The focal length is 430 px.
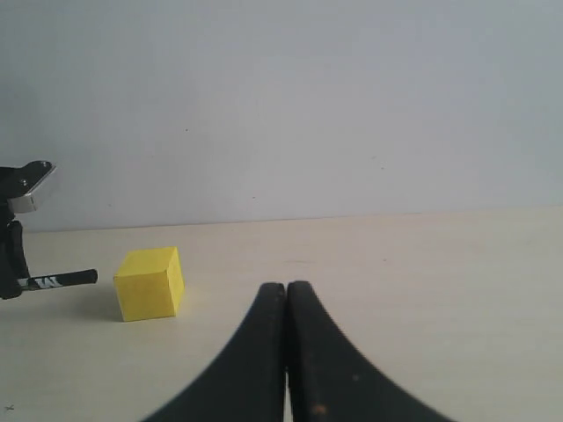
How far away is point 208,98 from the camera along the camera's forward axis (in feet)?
2.105

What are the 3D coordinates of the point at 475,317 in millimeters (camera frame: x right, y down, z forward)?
(193, 123, 432)

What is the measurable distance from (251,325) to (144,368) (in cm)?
34.5

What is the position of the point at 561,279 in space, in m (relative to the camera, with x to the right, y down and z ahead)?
(0.312, 0.095, 0.486)

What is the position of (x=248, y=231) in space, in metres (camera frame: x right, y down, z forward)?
(-0.049, 0.059, 0.665)

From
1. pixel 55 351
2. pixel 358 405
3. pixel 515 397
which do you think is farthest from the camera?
pixel 55 351

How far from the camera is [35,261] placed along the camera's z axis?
616 millimetres

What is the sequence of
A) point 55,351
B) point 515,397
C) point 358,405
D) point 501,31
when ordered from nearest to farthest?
point 358,405 < point 515,397 < point 55,351 < point 501,31

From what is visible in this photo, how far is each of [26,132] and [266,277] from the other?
17.45 inches

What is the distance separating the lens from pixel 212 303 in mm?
480

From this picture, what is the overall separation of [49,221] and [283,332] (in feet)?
2.360

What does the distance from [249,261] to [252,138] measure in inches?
7.68

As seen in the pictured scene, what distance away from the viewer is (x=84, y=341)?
17.04 inches

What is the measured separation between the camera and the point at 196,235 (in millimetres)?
665

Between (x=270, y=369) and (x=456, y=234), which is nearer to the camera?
(x=270, y=369)

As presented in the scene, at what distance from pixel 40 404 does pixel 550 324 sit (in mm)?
456

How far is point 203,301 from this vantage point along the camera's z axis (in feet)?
1.592

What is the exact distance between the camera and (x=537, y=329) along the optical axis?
16.16 inches

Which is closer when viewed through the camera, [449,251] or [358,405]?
[358,405]

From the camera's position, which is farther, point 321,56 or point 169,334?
point 321,56

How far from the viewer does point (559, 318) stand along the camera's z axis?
422 mm

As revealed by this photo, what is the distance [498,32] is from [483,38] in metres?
0.021

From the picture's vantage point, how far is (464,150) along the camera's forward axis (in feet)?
2.157
